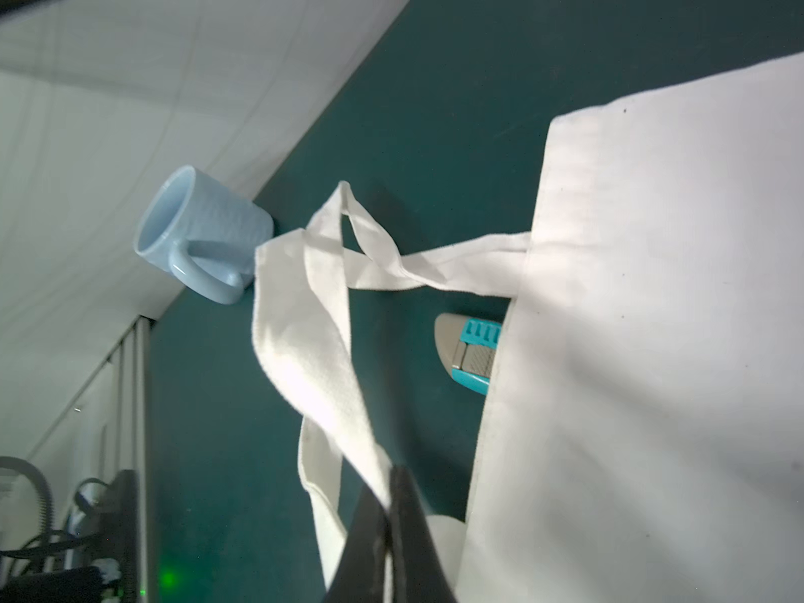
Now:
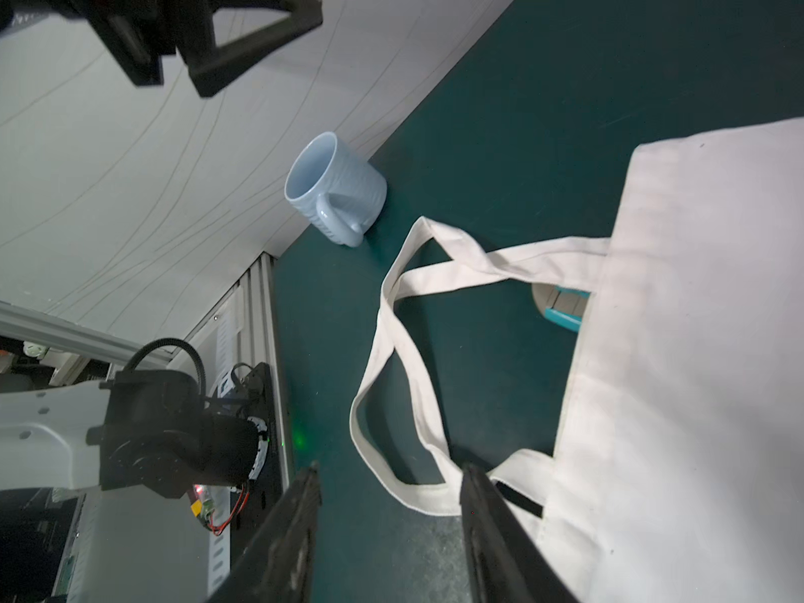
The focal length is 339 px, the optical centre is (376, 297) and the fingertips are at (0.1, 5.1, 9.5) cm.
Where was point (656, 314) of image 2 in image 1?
[586, 318]
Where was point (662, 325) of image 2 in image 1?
[594, 332]
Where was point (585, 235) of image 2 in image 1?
[503, 232]
